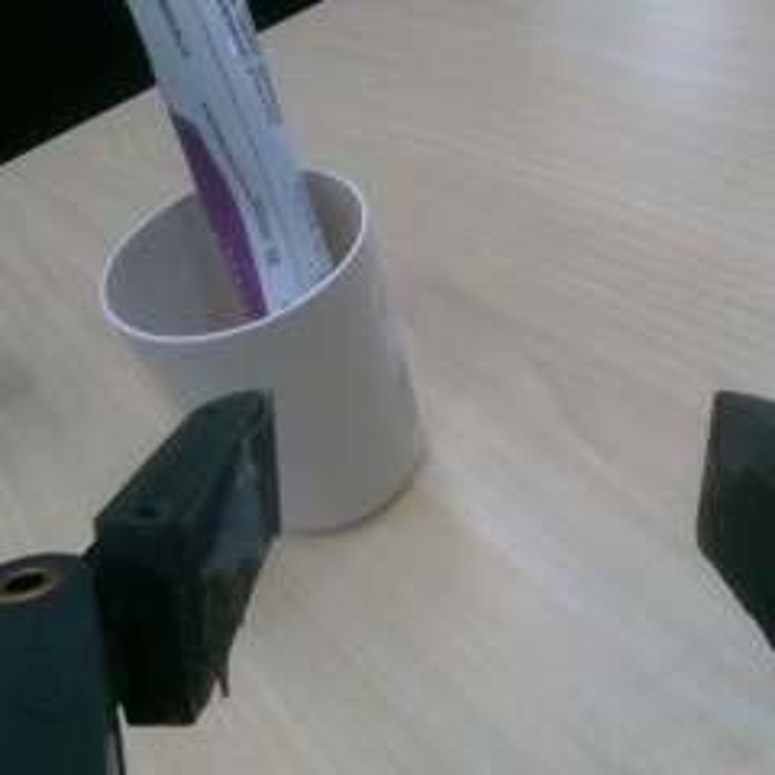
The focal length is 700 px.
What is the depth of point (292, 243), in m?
0.195
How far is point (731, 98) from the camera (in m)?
0.375
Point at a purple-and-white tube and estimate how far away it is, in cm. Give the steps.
Pixel: (234, 130)
Opposite edges: (189, 161), (283, 125)
Span in the image = sqrt((283 - 189)^2 + (161 - 125)^2) = 101 px
True span ≈ 2.8 cm
Distance = focal length * true span / span in the image = 700 * 2.8 / 101 = 19.4 cm
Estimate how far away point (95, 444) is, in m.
0.290
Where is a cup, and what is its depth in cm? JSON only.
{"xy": [282, 353], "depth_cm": 17.3}
